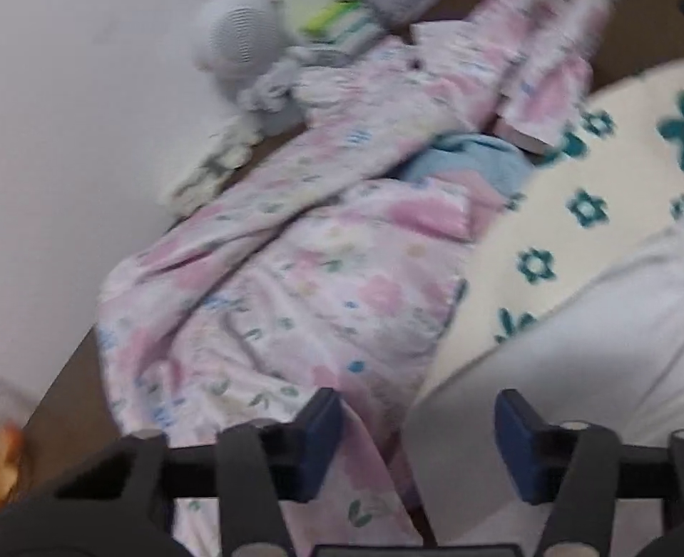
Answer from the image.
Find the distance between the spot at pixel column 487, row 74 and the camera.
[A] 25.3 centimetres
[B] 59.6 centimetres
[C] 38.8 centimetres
[A] 25.3 centimetres

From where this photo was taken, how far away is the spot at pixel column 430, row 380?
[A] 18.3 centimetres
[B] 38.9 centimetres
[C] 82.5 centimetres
[A] 18.3 centimetres

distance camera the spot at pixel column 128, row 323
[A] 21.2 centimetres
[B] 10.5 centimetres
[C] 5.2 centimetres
[A] 21.2 centimetres

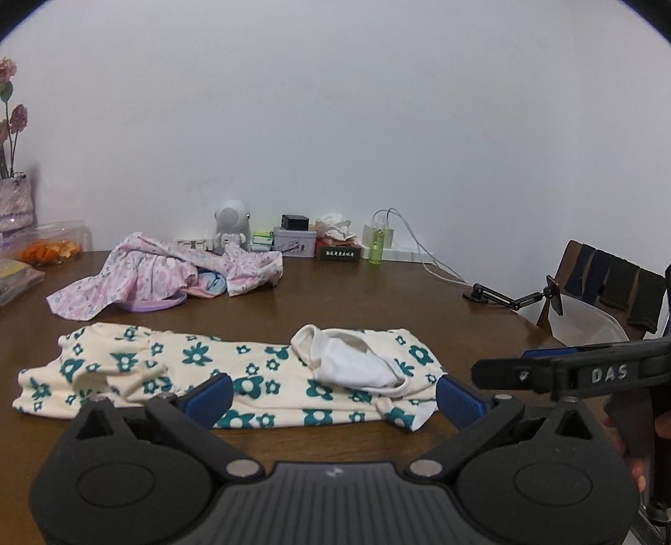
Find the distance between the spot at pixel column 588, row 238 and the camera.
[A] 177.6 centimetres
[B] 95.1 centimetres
[B] 95.1 centimetres

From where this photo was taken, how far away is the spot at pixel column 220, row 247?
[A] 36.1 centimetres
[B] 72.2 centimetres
[B] 72.2 centimetres

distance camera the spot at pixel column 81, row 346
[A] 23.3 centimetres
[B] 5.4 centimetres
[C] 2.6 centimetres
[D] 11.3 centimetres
[A] 23.3 centimetres

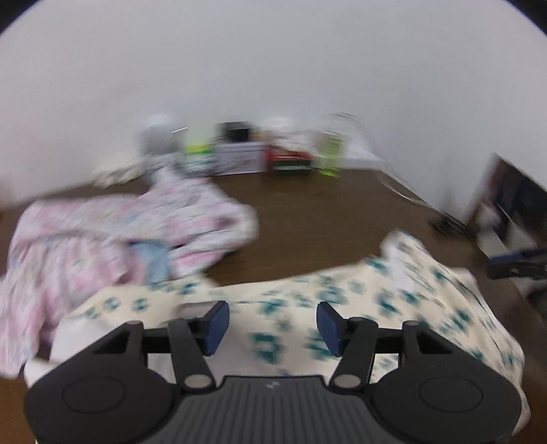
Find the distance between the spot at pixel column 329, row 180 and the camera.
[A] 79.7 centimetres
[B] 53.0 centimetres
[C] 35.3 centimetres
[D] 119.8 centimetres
[B] 53.0 centimetres

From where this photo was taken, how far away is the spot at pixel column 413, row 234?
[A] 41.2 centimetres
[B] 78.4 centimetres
[A] 41.2 centimetres

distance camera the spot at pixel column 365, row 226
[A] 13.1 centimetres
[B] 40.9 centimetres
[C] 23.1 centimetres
[B] 40.9 centimetres

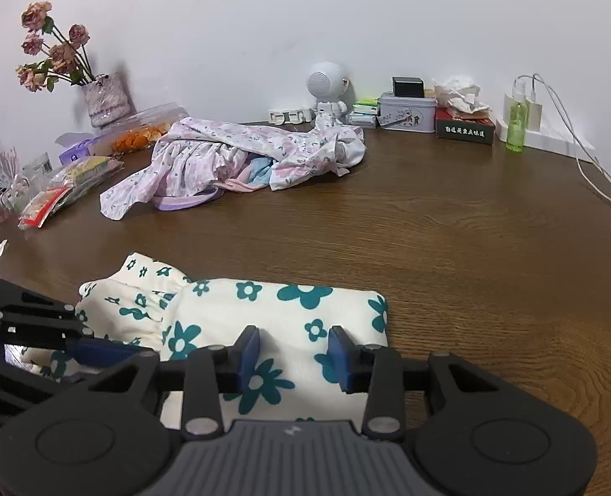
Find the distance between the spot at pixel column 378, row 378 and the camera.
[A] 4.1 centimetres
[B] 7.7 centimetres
[B] 7.7 centimetres

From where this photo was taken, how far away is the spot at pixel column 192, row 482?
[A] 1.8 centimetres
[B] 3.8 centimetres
[B] 3.8 centimetres

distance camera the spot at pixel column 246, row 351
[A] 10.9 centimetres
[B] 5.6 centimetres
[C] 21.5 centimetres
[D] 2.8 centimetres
[A] 10.9 centimetres

